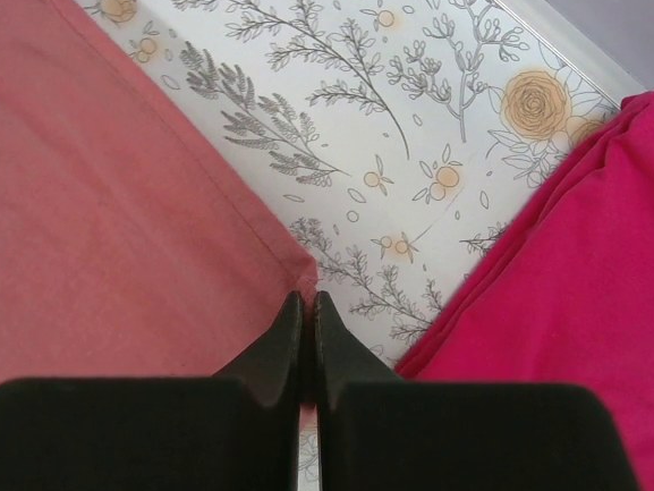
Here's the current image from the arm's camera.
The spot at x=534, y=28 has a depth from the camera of 252 millimeters.
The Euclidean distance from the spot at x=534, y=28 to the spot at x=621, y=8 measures 43 millimeters.
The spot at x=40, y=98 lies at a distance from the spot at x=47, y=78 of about 11 millimeters.
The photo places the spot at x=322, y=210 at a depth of 241 millimeters.
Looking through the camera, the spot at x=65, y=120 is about 222 millimeters away.
